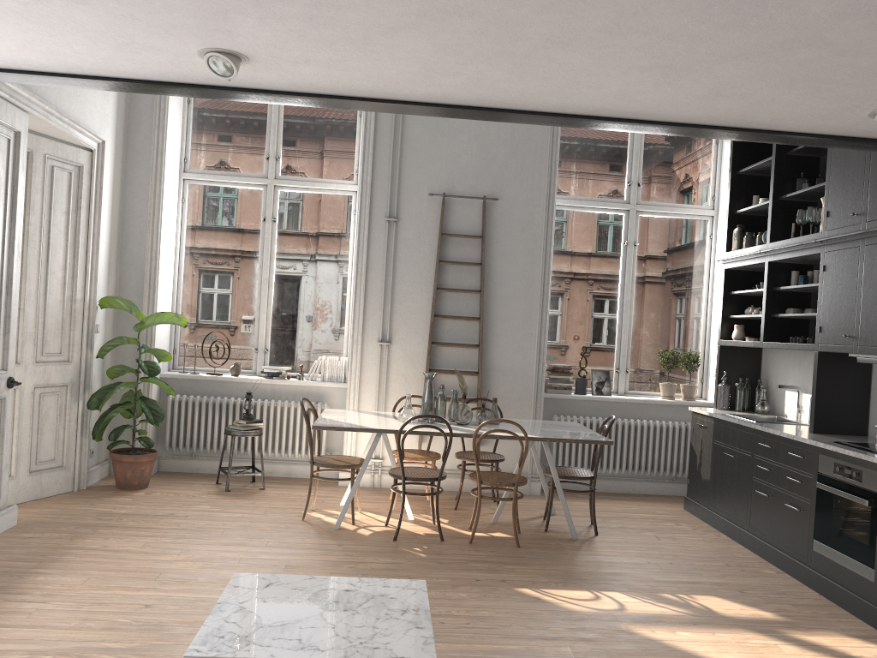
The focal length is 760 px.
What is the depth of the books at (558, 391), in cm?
758.1
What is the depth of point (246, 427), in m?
6.837
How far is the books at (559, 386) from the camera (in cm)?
758.0
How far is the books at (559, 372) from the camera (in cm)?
759.2
